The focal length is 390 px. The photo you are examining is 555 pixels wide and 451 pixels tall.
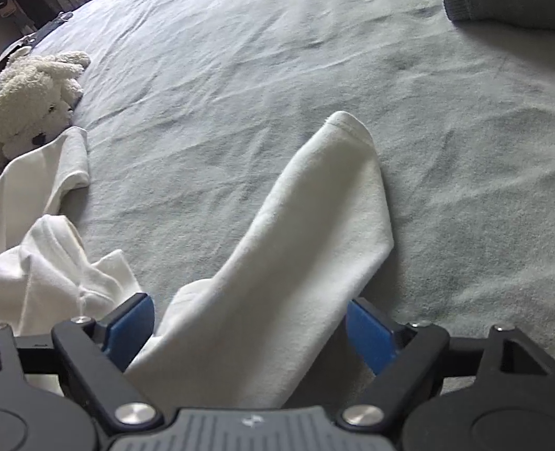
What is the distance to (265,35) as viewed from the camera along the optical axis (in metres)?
0.415

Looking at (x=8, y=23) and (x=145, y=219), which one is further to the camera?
(x=8, y=23)

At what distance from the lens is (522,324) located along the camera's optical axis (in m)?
0.155

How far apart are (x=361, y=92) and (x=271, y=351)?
0.716 ft

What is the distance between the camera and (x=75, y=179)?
35.3cm

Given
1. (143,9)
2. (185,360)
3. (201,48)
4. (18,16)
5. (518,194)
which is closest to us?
(185,360)

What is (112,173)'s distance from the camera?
1.175 ft

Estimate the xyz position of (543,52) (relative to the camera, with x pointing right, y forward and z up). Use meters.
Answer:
(0.225, 0.245, 0.139)

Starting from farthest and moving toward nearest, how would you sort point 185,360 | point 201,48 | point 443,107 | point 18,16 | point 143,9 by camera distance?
point 18,16, point 143,9, point 201,48, point 443,107, point 185,360

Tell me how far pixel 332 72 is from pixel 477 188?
0.577ft

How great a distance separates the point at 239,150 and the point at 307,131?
57mm

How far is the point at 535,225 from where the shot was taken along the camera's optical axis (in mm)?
180

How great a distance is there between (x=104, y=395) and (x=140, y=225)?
0.246 m

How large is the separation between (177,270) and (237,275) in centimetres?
9.1

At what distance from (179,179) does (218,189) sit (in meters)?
0.046

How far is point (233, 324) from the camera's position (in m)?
0.165

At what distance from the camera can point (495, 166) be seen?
0.211 metres

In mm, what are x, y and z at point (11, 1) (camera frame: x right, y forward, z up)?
(-1669, 1738, 1415)

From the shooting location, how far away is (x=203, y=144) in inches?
12.90

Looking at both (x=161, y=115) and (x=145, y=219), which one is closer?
(x=145, y=219)

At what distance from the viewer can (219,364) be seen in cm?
16.2

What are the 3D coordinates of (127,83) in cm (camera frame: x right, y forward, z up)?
(-20.7, 48.7, 19.7)

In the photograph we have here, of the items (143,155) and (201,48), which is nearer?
(143,155)
